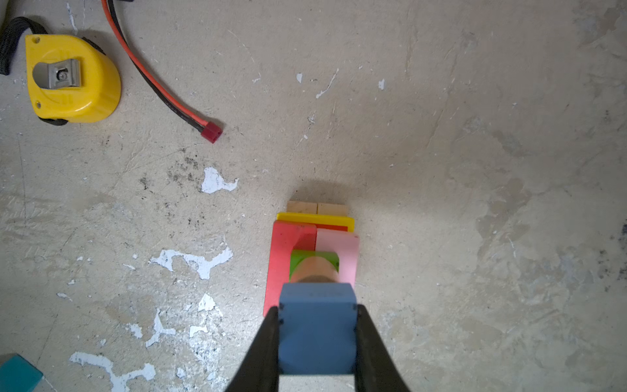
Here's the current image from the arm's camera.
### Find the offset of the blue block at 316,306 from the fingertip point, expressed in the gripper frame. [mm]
3 millimetres to the right; 15 millimetres up; 5 millimetres back.

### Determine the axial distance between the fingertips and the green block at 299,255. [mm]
Roughly 45 millimetres.

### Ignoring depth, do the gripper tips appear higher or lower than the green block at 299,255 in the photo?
Lower.

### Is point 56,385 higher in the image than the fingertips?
No.

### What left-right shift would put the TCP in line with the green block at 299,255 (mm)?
7 millimetres to the left.

